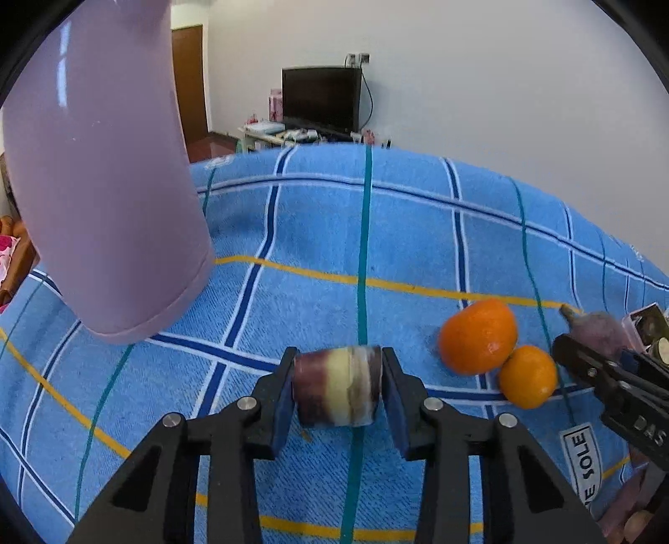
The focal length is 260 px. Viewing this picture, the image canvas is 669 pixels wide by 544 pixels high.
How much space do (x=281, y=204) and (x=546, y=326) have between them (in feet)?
0.797

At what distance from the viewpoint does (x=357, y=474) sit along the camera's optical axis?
9.6 centimetres

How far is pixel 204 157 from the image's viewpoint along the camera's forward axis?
8.673 ft

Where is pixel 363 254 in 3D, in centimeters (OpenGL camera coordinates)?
(1.9, 2.5, -18.7)

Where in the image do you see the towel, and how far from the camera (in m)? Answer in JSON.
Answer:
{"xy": [376, 234], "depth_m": 0.189}

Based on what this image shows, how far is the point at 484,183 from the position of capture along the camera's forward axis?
7.99 inches

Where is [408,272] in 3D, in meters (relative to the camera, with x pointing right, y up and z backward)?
(0.052, 0.012, -0.184)

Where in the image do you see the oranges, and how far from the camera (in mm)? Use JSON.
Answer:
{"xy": [479, 337], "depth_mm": 113}

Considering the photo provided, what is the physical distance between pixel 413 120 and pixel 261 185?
4.572ft

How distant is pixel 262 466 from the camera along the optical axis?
94 mm

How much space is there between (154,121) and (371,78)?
5.428ft

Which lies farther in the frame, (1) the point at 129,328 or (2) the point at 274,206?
(2) the point at 274,206

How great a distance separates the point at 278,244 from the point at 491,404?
0.189m

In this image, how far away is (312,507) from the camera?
83mm

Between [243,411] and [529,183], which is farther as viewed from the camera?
[529,183]

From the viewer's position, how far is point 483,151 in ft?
3.268

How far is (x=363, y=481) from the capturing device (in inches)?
3.67

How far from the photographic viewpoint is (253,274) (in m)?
0.176

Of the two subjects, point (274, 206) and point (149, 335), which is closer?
point (149, 335)
